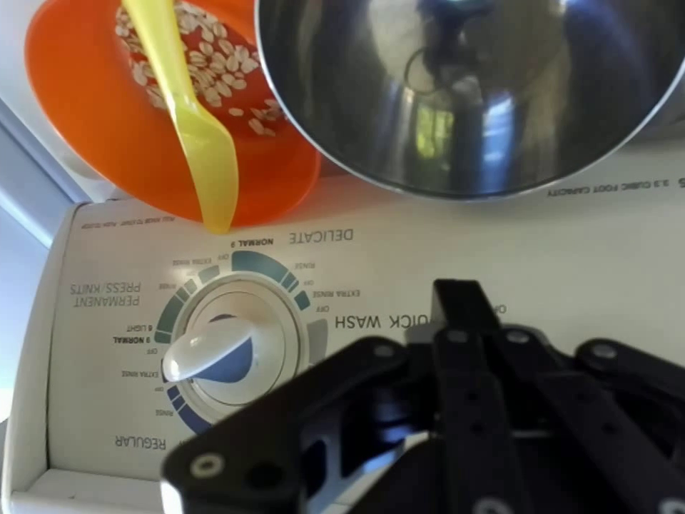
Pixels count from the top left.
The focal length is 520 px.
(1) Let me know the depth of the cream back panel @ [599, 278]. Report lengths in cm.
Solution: Roughly 19.7 cm.
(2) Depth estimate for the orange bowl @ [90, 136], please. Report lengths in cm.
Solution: Roughly 24.1 cm.
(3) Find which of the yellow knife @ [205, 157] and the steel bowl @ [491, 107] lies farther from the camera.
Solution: The yellow knife.
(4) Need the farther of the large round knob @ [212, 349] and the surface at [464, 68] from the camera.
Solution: The large round knob @ [212, 349].
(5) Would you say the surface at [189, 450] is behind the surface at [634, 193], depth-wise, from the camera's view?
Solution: No.
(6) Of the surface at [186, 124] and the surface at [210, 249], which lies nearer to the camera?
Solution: The surface at [186, 124].
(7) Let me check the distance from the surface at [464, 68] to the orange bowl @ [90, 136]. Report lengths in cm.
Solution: Roughly 16.9 cm.
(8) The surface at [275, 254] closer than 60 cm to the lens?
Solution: Yes.
